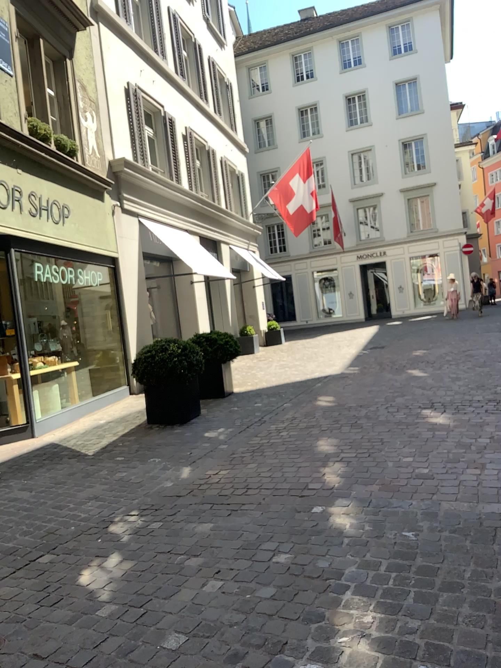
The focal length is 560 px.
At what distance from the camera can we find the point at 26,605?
2674mm

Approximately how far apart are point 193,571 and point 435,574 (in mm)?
1142

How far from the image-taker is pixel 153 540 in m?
3.23

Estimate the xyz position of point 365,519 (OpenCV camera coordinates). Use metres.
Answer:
(0.64, 1.05, 3.12)

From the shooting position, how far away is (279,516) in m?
3.33

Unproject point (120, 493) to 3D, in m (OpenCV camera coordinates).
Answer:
(-0.98, 1.21, 4.18)

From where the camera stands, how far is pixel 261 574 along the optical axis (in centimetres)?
263

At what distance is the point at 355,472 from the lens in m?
3.98

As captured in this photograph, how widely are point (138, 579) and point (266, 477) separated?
1.55m

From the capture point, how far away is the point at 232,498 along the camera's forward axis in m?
3.77

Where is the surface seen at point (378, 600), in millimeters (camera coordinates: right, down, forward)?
(518, 1095, 2285)

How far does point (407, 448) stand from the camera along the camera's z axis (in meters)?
4.39

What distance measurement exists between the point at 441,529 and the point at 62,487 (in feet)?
9.54

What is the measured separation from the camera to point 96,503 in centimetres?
400

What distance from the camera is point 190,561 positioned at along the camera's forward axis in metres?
2.88
